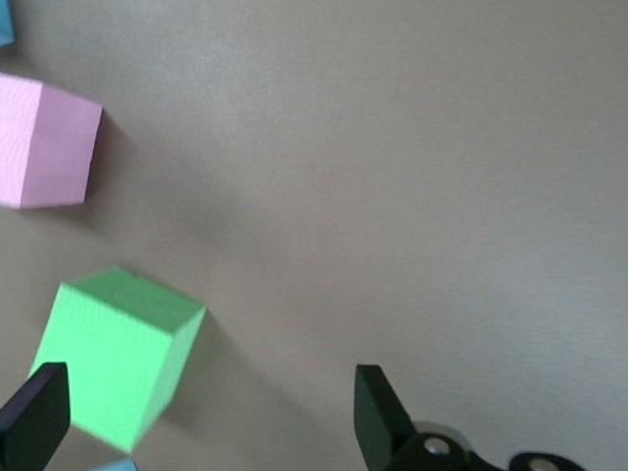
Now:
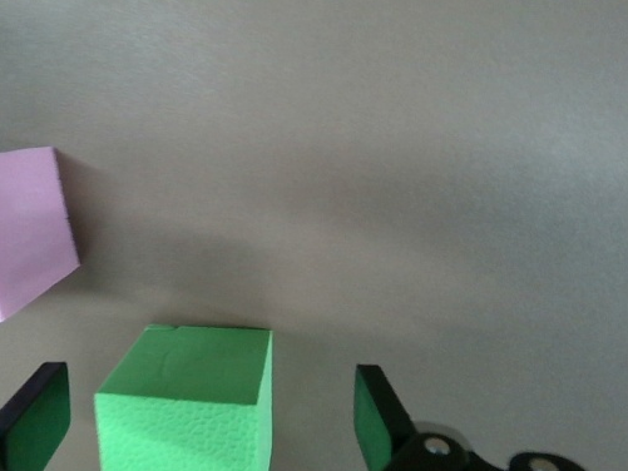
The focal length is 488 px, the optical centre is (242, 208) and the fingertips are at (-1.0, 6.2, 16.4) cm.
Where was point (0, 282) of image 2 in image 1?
[30, 180]
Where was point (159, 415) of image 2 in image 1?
[99, 315]
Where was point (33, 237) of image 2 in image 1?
[63, 161]
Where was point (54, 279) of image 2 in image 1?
[64, 201]
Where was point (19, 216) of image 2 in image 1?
[60, 142]
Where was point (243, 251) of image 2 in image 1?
[209, 237]
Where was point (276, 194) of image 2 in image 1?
[250, 202]
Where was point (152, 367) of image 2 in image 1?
[107, 288]
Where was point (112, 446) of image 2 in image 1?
[55, 327]
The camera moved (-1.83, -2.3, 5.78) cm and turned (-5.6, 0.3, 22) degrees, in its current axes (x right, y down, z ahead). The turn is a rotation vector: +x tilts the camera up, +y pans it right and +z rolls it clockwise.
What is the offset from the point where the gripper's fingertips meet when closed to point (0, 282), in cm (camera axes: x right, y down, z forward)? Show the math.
Match in image 1: (30, 180)
Lens distortion: small
With the camera's turn undone = (30, 180) rotated by (5.6, -0.3, -22) degrees = (22, 216)
Parallax in y = 216 − 282 = -66 px
Pixels from centre = 216 − 208 = 8 px
Depth = (focal length × move down − pixels from centre × move ahead) ÷ parallax = (488 × (-2.3) − 8 × 5.78) ÷ (-66) = (-1122.4 − 46.24) ÷ (-66) = -1168.64 ÷ (-66) = 17.7 cm
Right of the camera = (x − centre x) × depth ÷ focal length = (0 − 242) × 17.7 ÷ 488 = -8.8 cm
Down from the camera = (y − centre y) × depth ÷ focal length = (282 − 208) × 17.7 ÷ 488 = 2.7 cm
Offset = (right, down, depth) − fingertips = (-8.8, 2.7, 17.7) − (-1.0, 6.2, 16.4) = (-7.8, -3.5, 1.3) cm
Would the fingertips close on that exact spot? no
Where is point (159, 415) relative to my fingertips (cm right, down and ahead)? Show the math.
Match in image 1: (99, 315)
Lens distortion: small
With the camera's turn undone = (99, 315) rotated by (5.6, -0.3, -22) degrees = (140, 312)
Parallax in y = 312 − 415 = -103 px
Pixels from centre = 312 − 208 = 104 px
Depth = (focal length × move down − pixels from centre × move ahead) ÷ parallax = (488 × (-2.3) − 104 × 5.78) ÷ (-103) = (-1122.4 − 601.12) ÷ (-103) = -1723.52 ÷ (-103) = 16.7 cm
Right of the camera = (x − centre x) × depth ÷ focal length = (159 − 242) × 16.7 ÷ 488 = -2.8 cm
Down from the camera = (y − centre y) × depth ÷ focal length = (415 − 208) × 16.7 ÷ 488 = 7.1 cm
Offset = (right, down, depth) − fingertips = (-2.8, 7.1, 16.7) − (-1.0, 6.2, 16.4) = (-1.8, 0.9, 0.3) cm
Would the fingertips close on that exact spot? yes
